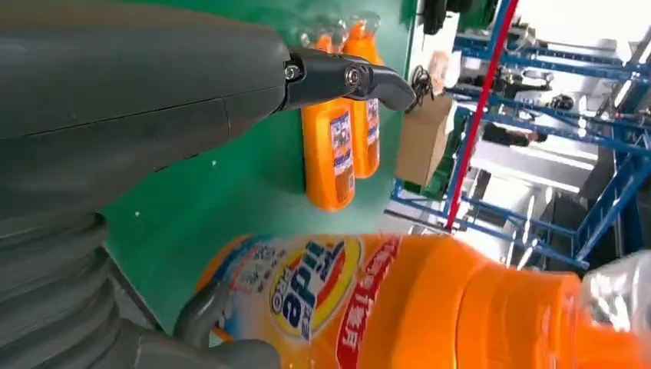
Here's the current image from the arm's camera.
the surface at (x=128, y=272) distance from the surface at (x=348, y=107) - 332 mm
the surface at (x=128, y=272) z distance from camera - 320 mm
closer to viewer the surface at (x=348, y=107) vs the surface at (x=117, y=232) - the surface at (x=117, y=232)
